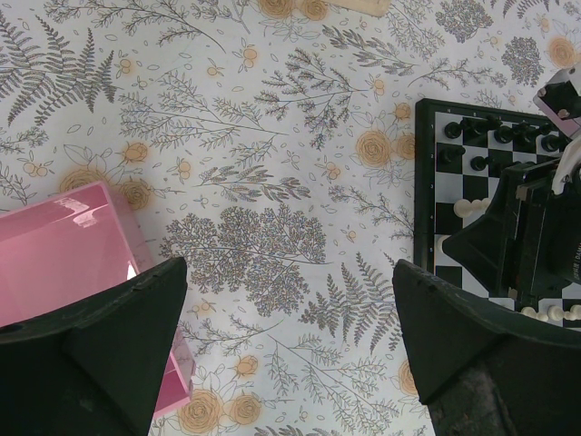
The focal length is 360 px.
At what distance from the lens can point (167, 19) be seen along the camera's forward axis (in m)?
0.335

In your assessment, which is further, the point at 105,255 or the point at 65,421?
the point at 105,255

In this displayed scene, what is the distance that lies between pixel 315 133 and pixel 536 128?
25.2 centimetres

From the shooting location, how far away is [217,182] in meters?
0.334

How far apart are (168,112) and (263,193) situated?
0.116 m

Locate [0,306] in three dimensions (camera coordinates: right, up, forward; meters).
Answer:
(-0.239, -0.070, 0.288)

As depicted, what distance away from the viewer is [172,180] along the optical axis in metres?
0.325

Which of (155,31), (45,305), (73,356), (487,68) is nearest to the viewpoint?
(73,356)

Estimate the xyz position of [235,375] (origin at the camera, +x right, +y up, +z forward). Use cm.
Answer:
(-5.2, -14.2, 32.3)

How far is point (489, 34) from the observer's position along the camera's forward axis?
412 millimetres

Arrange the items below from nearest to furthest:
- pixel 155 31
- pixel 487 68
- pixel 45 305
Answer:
pixel 45 305, pixel 155 31, pixel 487 68

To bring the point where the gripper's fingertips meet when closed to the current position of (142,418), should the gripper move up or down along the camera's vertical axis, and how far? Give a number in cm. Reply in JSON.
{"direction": "down", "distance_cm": 4.2}

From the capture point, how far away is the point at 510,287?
262 mm

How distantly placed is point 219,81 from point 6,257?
0.789 ft

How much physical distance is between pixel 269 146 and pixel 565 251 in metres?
0.249

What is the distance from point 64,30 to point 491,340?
398 mm

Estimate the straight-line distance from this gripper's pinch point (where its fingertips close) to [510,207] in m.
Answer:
0.180

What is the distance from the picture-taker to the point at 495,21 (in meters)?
0.415

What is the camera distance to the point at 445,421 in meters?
0.097

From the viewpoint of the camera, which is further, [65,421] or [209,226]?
[209,226]

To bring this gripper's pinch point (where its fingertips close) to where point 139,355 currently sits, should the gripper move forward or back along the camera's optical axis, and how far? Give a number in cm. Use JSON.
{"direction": "back", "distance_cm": 4.4}

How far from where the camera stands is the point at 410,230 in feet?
1.218

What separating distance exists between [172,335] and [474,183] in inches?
13.67

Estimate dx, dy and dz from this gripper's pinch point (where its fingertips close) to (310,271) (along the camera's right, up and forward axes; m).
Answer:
(0.021, -0.029, 0.196)

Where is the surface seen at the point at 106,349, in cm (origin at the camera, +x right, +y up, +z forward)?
(-4.6, -3.2, 8.7)

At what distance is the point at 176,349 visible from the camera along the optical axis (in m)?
0.279

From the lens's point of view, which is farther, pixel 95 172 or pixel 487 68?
pixel 487 68
